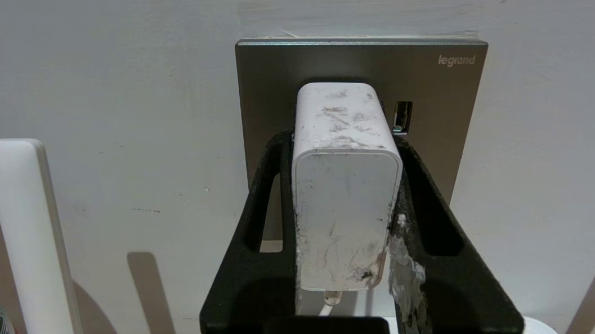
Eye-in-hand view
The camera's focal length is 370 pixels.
1. Does moving the grey wall socket to the image centre require increasing its x-coordinate?
A: no B: yes
A
2. Should a rope on the grey wall socket be pulled rightwards to centre it in the frame?
A: yes B: no
B
3. If the photo were rotated 90 degrees clockwise, which would be further left: the grey wall socket or the white adapter?
A: the white adapter B: the grey wall socket
A
